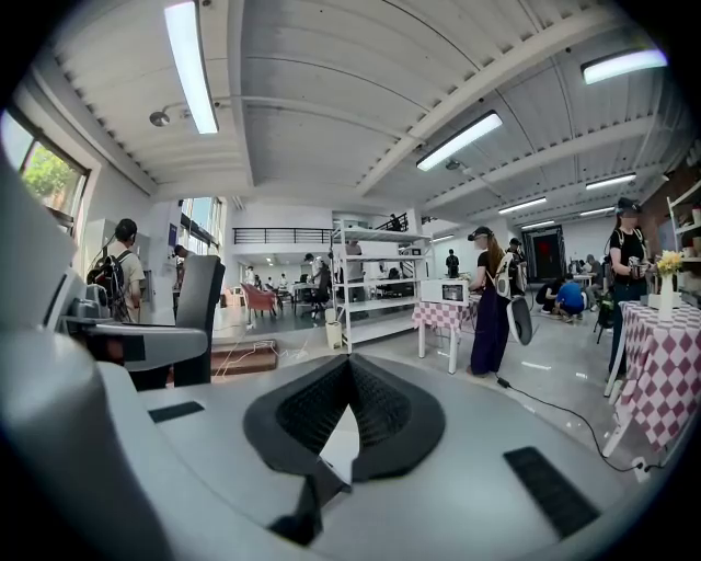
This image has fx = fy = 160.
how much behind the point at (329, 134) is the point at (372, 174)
About 79 centimeters.

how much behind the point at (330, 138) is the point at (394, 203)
About 169 centimeters.

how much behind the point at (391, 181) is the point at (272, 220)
About 313 centimeters.

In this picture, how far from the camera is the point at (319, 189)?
273 centimeters, roughly.

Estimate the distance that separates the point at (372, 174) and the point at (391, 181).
55 centimeters

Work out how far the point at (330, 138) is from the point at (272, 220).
I get 510 centimeters.

